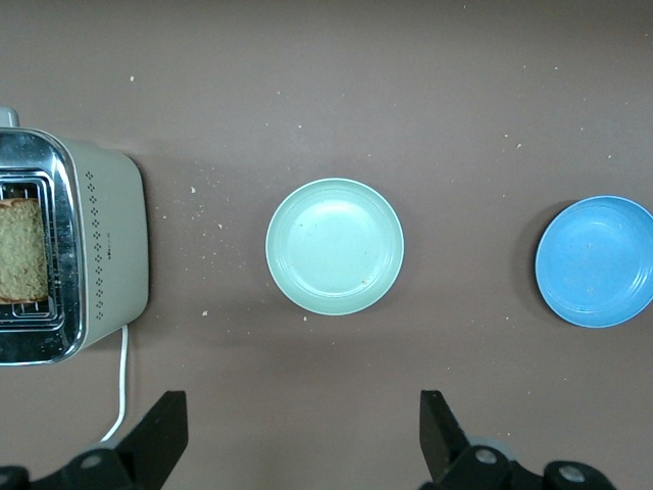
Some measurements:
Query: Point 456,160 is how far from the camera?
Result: 22.8 in.
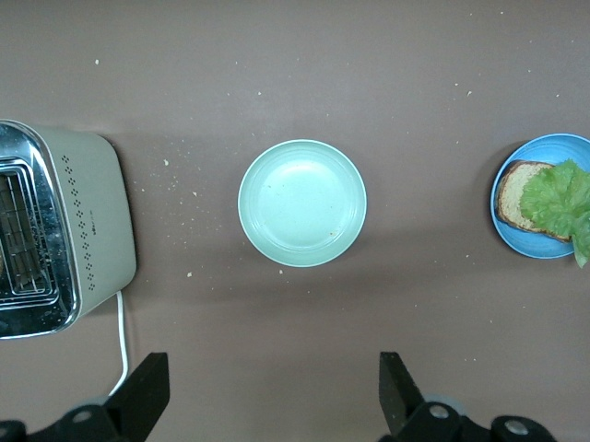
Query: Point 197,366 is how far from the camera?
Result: 24.3 in.
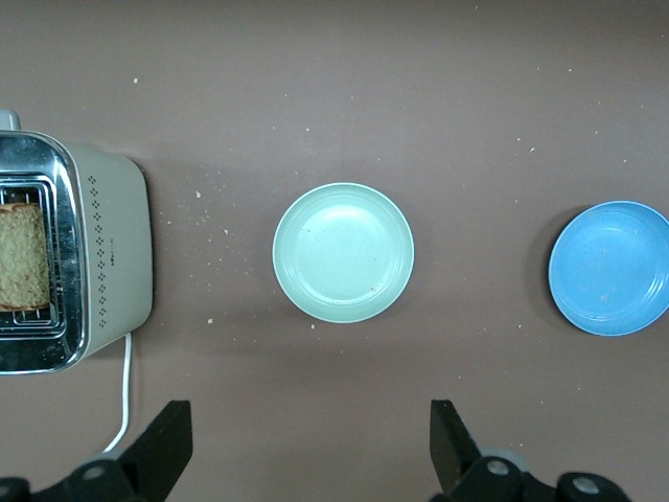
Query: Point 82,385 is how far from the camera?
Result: 23.7 in.
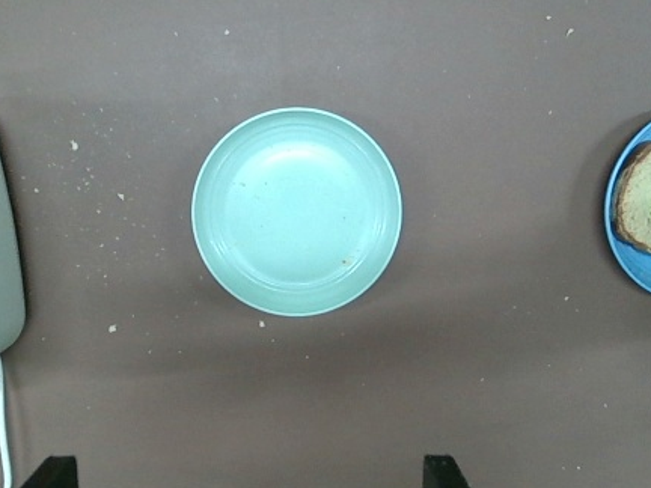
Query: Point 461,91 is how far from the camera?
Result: 22.3 in.
